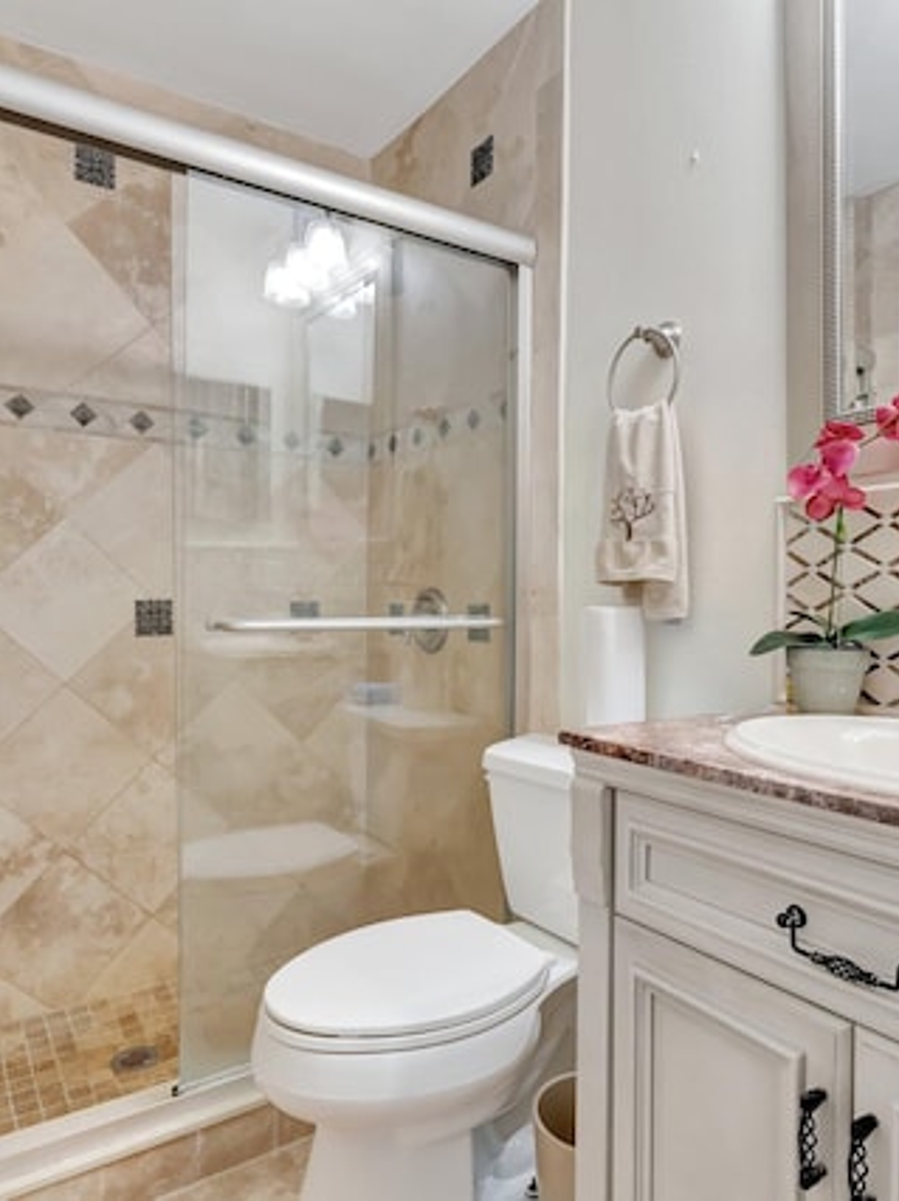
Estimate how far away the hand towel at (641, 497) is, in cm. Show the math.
Edges: (651, 402), (651, 619)
Actual span ≈ 38.9 cm
Span in pixels = 619 − 402 = 217 px
Focal length ≈ 800 px
Depth = focal length × actual span ÷ span in pixels = 800 × 38.9 ÷ 217 = 143.4 cm
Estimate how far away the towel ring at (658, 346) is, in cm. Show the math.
Edges: (665, 321), (665, 402)
Actual span ≈ 15.2 cm
Span in pixels = 402 − 321 = 81 px
Depth = focal length × actual span ÷ span in pixels = 800 × 15.2 ÷ 81 = 150.1 cm
